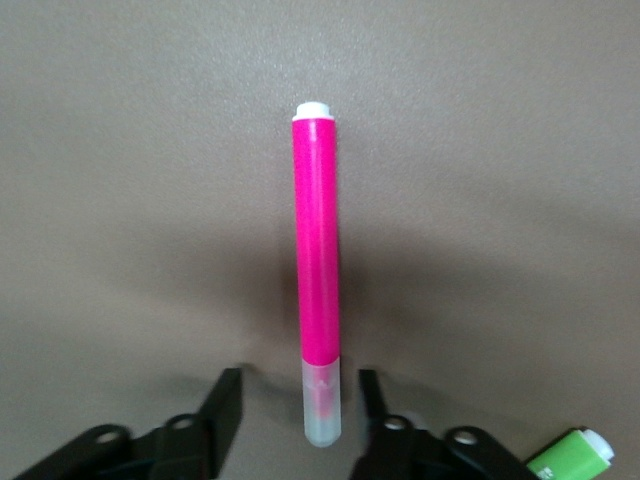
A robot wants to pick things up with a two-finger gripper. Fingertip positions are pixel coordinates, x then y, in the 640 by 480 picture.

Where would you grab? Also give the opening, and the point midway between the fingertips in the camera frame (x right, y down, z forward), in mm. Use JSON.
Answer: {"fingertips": [[271, 283], [368, 282]], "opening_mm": 37, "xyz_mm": [-1, 15, 148]}

